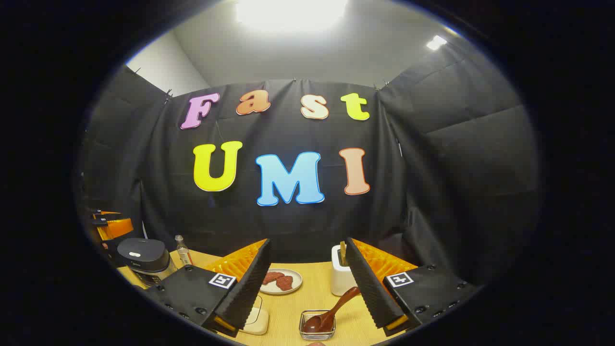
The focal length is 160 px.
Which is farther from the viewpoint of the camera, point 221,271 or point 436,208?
point 436,208

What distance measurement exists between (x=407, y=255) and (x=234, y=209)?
1.058 m

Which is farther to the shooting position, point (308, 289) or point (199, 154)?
point (199, 154)

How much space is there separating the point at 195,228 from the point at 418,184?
1.357 m

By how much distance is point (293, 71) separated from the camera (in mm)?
1606

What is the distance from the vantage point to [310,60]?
1494 mm

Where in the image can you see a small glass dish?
(317,328)

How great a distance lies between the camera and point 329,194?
820 mm

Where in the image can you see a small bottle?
[182, 250]

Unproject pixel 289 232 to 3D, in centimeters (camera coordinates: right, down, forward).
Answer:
(-10.1, 33.3, 75.0)

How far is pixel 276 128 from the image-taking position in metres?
0.857

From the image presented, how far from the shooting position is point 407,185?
823 millimetres

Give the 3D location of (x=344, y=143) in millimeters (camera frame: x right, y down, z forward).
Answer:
(220, -231, 911)

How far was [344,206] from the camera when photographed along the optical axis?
0.817 m

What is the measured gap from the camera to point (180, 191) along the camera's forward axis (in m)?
0.676

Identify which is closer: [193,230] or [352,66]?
[193,230]

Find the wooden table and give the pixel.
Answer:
(308, 298)

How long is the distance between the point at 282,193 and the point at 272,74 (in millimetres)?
1936

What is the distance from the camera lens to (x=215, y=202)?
2.366ft

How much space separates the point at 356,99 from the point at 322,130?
48.2 centimetres
